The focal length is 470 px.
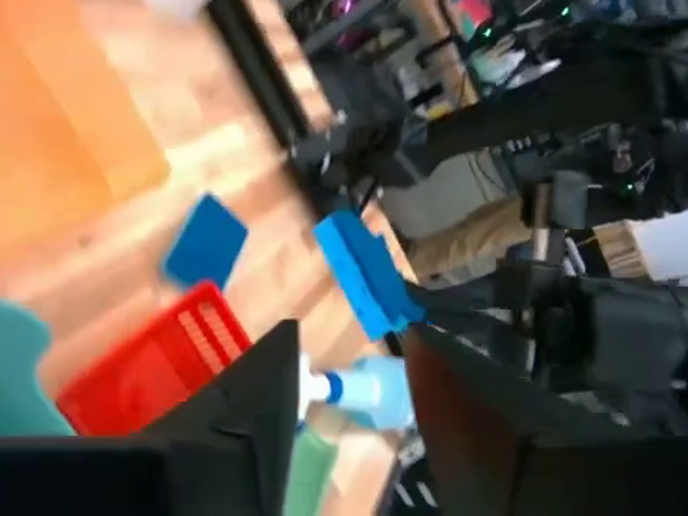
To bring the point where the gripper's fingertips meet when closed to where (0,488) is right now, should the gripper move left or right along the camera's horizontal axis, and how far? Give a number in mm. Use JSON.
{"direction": "left", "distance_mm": 29}

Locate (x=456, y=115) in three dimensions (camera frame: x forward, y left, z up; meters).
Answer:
(0.534, -0.126, 0.161)

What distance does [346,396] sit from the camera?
1.595ft

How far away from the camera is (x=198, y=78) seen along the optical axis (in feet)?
1.765

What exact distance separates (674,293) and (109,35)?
523 mm

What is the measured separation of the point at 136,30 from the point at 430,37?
136.8 centimetres

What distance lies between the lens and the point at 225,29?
599 mm

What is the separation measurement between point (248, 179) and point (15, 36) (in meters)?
0.263

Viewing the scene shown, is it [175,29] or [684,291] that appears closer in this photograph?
[684,291]

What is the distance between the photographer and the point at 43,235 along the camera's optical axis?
336 millimetres

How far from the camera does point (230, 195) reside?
0.519 meters

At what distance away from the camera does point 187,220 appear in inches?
17.89

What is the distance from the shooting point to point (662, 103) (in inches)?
16.19

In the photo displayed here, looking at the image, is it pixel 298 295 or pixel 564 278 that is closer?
pixel 564 278

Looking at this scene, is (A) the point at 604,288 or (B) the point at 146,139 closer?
(A) the point at 604,288

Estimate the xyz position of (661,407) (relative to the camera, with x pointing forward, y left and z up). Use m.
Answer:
(0.251, -0.166, -0.079)

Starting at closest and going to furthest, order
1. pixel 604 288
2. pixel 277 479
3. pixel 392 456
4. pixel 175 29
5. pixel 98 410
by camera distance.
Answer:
pixel 277 479 < pixel 604 288 < pixel 98 410 < pixel 175 29 < pixel 392 456

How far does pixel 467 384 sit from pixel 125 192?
0.375m

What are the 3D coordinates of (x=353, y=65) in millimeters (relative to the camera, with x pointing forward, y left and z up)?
(2629, -48, 1087)

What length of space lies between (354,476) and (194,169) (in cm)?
39.3

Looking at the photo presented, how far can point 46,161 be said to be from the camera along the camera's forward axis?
0.354m

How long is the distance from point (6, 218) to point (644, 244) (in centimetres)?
443.2

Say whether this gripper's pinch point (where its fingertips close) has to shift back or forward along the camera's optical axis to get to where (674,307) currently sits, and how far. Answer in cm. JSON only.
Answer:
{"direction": "forward", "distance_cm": 17.1}

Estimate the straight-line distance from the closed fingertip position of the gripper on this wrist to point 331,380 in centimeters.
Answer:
38.0

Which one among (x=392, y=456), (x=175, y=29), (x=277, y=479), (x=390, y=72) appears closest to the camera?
(x=277, y=479)

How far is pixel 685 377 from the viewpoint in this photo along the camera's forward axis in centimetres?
27.9

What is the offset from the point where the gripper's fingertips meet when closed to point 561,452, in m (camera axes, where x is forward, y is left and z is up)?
(-0.057, -0.021, -0.002)
